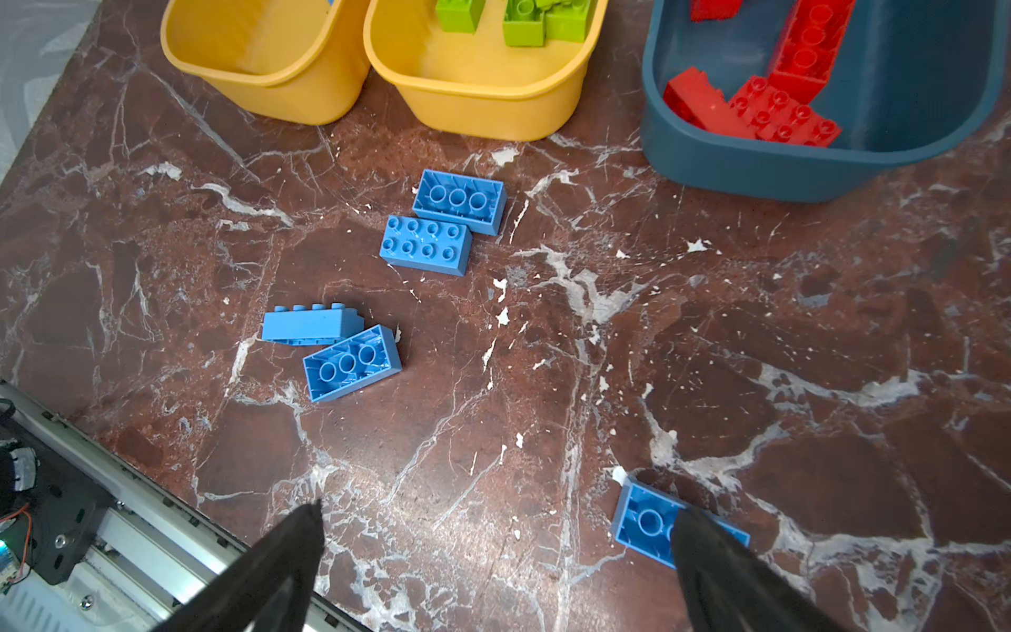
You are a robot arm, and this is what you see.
Vertically in the frame, which direction is the yellow rounded plastic tub seen at (279,53) from the studs-up brick seen at (300,325): down or up?
up
Where the blue lego seen at (647,510) is the reference, is the studs-up brick seen at (300,325) right or left of it in the photo?
left
If the robot picked up the yellow rounded plastic tub seen at (279,53), would it need to carry it left or right to reach the blue lego seen at (647,510)?
right
in terms of distance from the camera, is the lime green lego seen at (454,22) farther or closer than the blue lego seen at (647,510)?
farther
If the blue lego seen at (647,510) is your reference, is the lime green lego seen at (454,22) up or down in this image?
up
From the camera's view, to reach the blue lego seen at (647,510), which way must the lime green lego seen at (454,22) travel horizontally?
right
